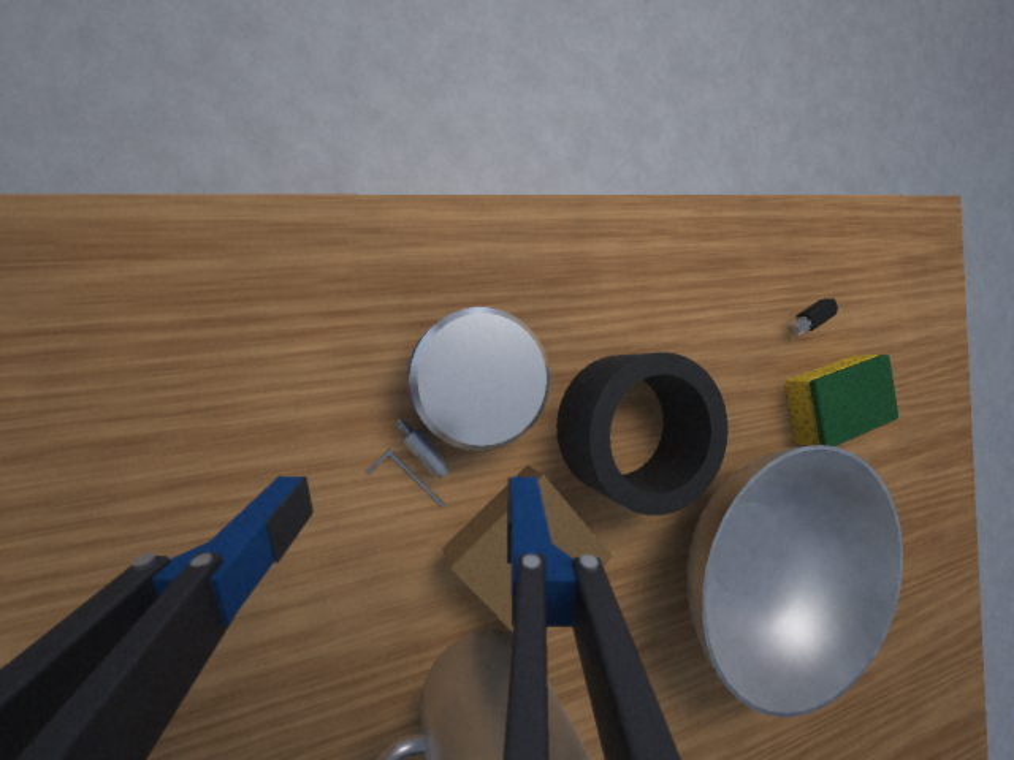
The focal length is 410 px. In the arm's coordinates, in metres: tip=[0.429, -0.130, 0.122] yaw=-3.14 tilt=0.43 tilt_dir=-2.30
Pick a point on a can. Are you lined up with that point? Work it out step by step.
Can: pixel (479, 379)
Where the gripper would land: (397, 443)
Gap right in the picture ≈ 0.044 m
Gap up in the picture ≈ 0.042 m
Picture right, in the arm's axes = (cos(yaw), sin(yaw)) = (cos(-3.14), sin(-3.14)) = (-1.000, -0.002)
Picture up, in the arm's axes = (-sin(yaw), cos(yaw)) = (0.002, -1.000)
Move = gap right × picture right + gap up × picture up = 0.044 × (-1.000, -0.002) + 0.042 × (0.002, -1.000) = (-0.044, -0.042) m
Goal = tip + move = (0.429, -0.130) + (-0.044, -0.042) = (0.385, -0.172) m
Distance to move = √((-0.044)² + (-0.042)²) = 0.061 m
Lined up (within 0.02 m)? 0.061 ≥ 0.02, so no
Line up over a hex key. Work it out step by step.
Hex key: pixel (409, 472)
Where the gripper would land: (397, 443)
Gap right in the picture ≈ 0.007 m
Gap up in the picture ≈ -0.018 m
Picture right, in the arm's axes = (cos(yaw), sin(yaw)) = (cos(-3.14), sin(-3.14)) = (-1.000, -0.002)
Picture up, in the arm's axes = (-sin(yaw), cos(yaw)) = (0.002, -1.000)
Move = gap right × picture right + gap up × picture up = 0.007 × (-1.000, -0.002) + (-0.018) × (0.002, -1.000) = (-0.007, 0.018) m
Goal = tip + move = (0.429, -0.130) + (-0.007, 0.018) = (0.422, -0.112) m
Distance to move = √((-0.007)² + 0.018²) = 0.019 m
Lined up before moving (within 0.02 m)? 0.019 < 0.02, so yes
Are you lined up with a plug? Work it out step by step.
Plug: pixel (423, 450)
Where the gripper would land: (397, 443)
Gap right in the picture ≈ 0.015 m
Gap up in the picture ≈ -0.002 m
Picture right, in the arm's axes = (cos(yaw), sin(yaw)) = (cos(-3.14), sin(-3.14)) = (-1.000, -0.002)
Picture up, in the arm's axes = (-sin(yaw), cos(yaw)) = (0.002, -1.000)
Move = gap right × picture right + gap up × picture up = 0.015 × (-1.000, -0.002) + (-0.002) × (0.002, -1.000) = (-0.015, 0.002) m
Goal = tip + move = (0.429, -0.130) + (-0.015, 0.002) = (0.414, -0.128) m
Distance to move = √((-0.015)² + 0.002²) = 0.015 m
Lined up (within 0.02 m)? 0.015 < 0.02, so yes
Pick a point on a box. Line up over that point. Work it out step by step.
Box: pixel (488, 545)
Where the gripper would land: (397, 443)
Gap right in the picture ≈ 0.052 m
Gap up in the picture ≈ -0.058 m
Picture right, in the arm's axes = (cos(yaw), sin(yaw)) = (cos(-3.14), sin(-3.14)) = (-1.000, -0.002)
Picture up, in the arm's axes = (-sin(yaw), cos(yaw)) = (0.002, -1.000)
Move = gap right × picture right + gap up × picture up = 0.052 × (-1.000, -0.002) + (-0.058) × (0.002, -1.000) = (-0.052, 0.058) m
Goal = tip + move = (0.429, -0.130) + (-0.052, 0.058) = (0.377, -0.072) m
Distance to move = √((-0.052)² + 0.058²) = 0.078 m
Lined up before moving (within 0.02 m)? 0.078 ≥ 0.02, so no
